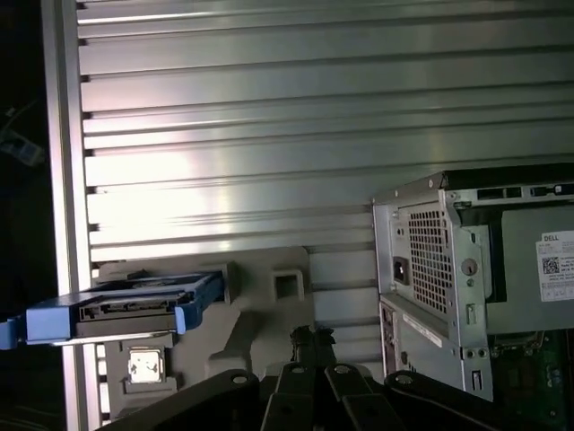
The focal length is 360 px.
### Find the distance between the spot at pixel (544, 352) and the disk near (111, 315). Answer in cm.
roughly 40 cm

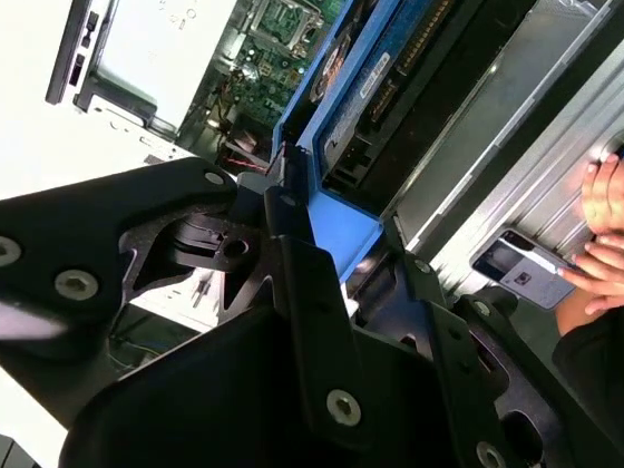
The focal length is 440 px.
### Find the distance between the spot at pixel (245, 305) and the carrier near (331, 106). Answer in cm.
roughly 9 cm

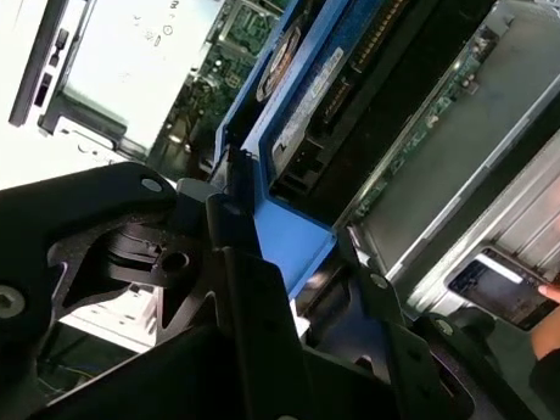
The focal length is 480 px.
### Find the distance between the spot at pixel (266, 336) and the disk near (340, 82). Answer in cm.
roughly 8 cm

